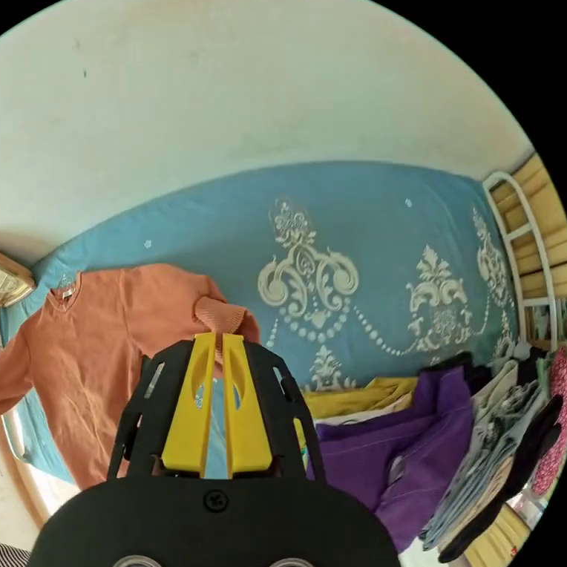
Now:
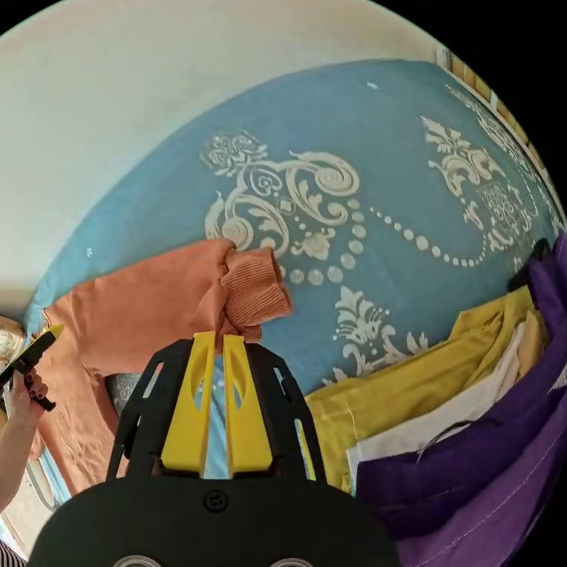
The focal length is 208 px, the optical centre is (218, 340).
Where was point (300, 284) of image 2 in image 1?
[302, 337]
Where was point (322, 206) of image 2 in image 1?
[330, 296]
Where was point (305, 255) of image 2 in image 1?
[310, 322]
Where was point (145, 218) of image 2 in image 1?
[211, 244]
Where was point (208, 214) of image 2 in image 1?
[263, 269]
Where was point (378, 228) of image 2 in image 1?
[354, 319]
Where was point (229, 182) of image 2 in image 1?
[283, 252]
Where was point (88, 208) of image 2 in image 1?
[149, 197]
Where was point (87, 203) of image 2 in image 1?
[150, 193]
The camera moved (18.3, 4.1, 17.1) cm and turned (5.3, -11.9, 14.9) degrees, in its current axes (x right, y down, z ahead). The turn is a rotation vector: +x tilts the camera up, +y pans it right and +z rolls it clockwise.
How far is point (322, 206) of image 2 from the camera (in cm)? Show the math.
Same point in image 1: (330, 296)
Lens distortion: too large to triangulate
Estimated depth ≈ 23.4 cm
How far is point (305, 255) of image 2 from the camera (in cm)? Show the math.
Same point in image 1: (310, 322)
Lens distortion: too large to triangulate
Estimated depth ≈ 24.8 cm
